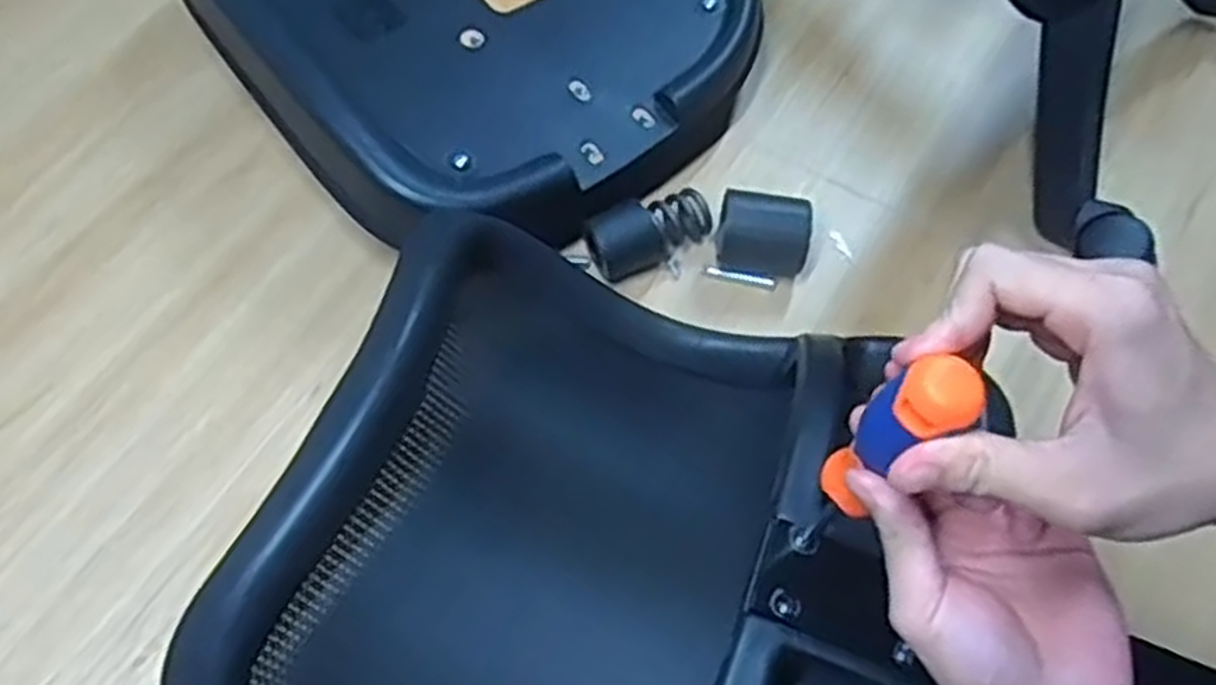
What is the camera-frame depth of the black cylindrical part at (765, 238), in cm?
71.5
